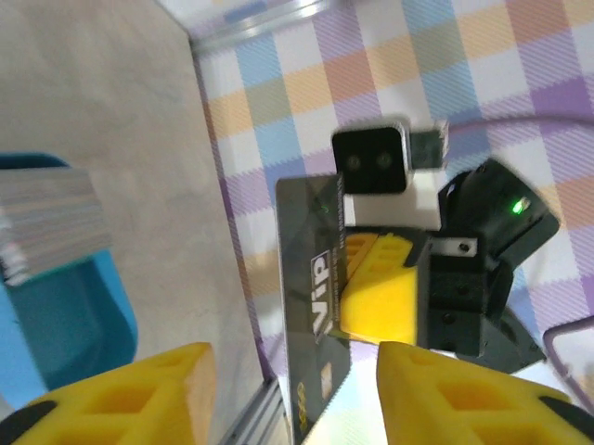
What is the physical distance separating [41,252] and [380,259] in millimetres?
216

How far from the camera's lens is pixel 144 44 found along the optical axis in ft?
1.84

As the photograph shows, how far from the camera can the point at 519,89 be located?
26.62 inches

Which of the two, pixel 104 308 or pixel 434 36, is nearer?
pixel 104 308

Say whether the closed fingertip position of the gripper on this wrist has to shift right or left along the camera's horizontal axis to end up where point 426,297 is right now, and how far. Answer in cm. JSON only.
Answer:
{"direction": "right", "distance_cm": 6.5}

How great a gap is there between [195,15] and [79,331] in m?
0.64

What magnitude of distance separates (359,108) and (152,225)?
1.574ft

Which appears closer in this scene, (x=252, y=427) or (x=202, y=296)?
(x=202, y=296)

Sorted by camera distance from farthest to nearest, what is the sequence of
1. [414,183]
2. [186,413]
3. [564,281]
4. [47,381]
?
[564,281]
[47,381]
[414,183]
[186,413]

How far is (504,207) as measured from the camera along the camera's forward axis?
249 millimetres

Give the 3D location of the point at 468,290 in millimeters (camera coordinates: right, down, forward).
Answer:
(96, 36, 196)

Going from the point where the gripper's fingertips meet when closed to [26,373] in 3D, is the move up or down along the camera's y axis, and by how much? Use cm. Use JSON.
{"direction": "down", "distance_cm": 5.9}

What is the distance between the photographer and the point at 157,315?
1.422 feet

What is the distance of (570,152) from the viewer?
25.71 inches

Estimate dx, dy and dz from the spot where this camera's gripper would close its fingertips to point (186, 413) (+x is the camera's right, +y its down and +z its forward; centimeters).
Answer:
(-2.2, 0.2, -2.1)

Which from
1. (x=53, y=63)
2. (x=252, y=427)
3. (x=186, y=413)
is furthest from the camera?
(x=252, y=427)

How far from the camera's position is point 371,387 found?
2.403 feet

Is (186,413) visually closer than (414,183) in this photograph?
Yes

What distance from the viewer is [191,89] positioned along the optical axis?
0.70 meters

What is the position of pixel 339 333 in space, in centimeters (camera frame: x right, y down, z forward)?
(1.9, 4.3, 14.3)

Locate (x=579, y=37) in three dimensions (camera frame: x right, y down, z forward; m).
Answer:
(0.520, -0.337, 0.653)

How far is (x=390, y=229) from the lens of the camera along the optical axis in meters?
0.20

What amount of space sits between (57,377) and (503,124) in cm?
76.5

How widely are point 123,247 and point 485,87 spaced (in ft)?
2.26

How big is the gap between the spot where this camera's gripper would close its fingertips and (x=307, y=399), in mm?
34

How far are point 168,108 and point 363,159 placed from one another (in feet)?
1.55

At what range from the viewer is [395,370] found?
7.8cm
